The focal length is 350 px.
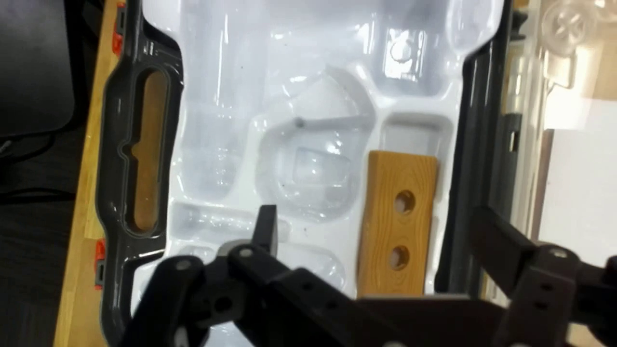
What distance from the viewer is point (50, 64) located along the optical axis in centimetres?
24.9

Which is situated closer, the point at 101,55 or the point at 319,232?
the point at 319,232

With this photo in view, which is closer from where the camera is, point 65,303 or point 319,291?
point 319,291

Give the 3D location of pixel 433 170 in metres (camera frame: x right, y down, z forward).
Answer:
(0.066, -0.003, 0.189)

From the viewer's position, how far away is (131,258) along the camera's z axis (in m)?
0.211

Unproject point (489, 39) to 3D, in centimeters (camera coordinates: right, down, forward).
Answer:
(9.7, -7.3, 19.0)

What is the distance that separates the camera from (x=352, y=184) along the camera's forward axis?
0.206 m

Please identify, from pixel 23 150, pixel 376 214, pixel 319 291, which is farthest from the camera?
pixel 23 150

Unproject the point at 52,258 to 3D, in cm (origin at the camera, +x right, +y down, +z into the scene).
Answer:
(-64.3, 20.9, 88.8)

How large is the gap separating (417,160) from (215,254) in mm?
124

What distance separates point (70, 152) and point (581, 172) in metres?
0.851

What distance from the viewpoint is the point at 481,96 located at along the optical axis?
19.1 cm

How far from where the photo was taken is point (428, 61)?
0.196 m

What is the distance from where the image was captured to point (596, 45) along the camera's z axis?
22.3cm

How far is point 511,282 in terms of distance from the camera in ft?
0.427

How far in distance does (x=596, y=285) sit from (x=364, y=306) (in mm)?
80

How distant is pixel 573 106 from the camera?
22.6cm

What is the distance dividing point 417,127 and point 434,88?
23 millimetres

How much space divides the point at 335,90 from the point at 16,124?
0.767 feet

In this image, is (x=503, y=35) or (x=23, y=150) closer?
(x=503, y=35)

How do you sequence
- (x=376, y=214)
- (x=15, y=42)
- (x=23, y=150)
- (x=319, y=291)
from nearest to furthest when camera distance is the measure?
(x=319, y=291)
(x=376, y=214)
(x=15, y=42)
(x=23, y=150)

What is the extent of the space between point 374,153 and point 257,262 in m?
0.102

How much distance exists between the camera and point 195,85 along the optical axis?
7.88 inches
